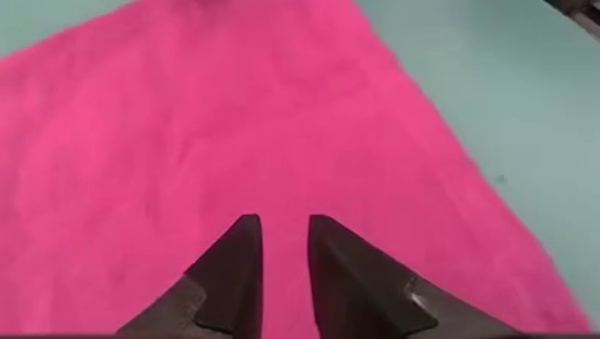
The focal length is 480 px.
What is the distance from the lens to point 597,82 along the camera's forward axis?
0.211 meters

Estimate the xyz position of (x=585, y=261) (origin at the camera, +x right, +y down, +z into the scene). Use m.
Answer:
(0.095, 0.030, 0.173)

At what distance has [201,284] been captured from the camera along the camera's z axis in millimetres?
71

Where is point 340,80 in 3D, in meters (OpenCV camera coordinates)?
(0.019, -0.042, 0.232)

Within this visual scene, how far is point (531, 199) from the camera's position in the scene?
189 millimetres

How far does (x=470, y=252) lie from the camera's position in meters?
0.179

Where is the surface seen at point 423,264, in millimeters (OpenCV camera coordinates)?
(43, 33, 177)

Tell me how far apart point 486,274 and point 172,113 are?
153 millimetres

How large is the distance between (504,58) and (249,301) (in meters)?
0.197

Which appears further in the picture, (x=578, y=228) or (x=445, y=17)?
(x=445, y=17)

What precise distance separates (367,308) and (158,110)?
18.8 centimetres

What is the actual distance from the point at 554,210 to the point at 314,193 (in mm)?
87

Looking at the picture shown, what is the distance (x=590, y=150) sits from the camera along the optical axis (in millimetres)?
196

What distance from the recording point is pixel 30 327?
184 mm

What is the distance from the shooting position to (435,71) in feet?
0.756

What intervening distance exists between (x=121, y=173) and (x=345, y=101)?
0.110 meters

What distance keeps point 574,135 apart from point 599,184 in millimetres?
23

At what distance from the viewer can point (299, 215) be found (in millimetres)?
195

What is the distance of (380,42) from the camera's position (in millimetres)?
241

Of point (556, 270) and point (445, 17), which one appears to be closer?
point (556, 270)
